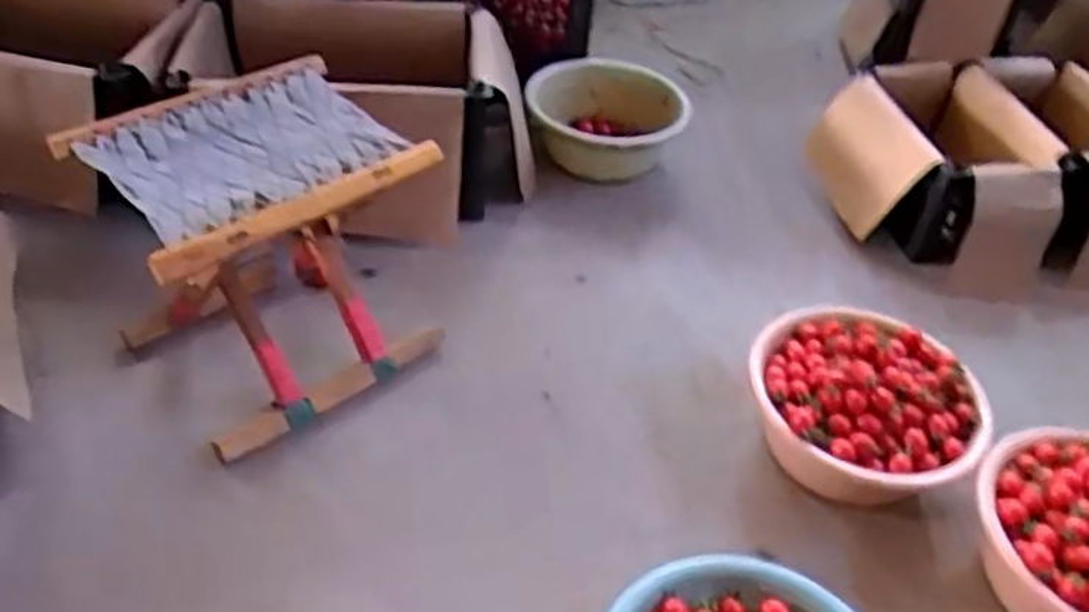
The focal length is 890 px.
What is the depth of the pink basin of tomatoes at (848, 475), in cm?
101.2
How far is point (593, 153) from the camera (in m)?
1.41
